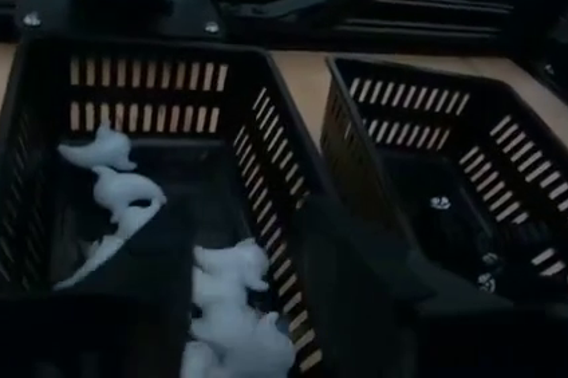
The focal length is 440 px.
Prompt: Looking at the picture, is the tiny white figurine at [106, 150] to the right or to the left of the fingertips?
Response: left

Prompt: is the small white ghost at [121, 189] on the left of the claw?
Response: Yes.

Prompt: Would advancing the gripper 6 centimeters along its pointing direction carry the fingertips beyond the point level with the tiny white figurine at [106, 150]?
Response: No.

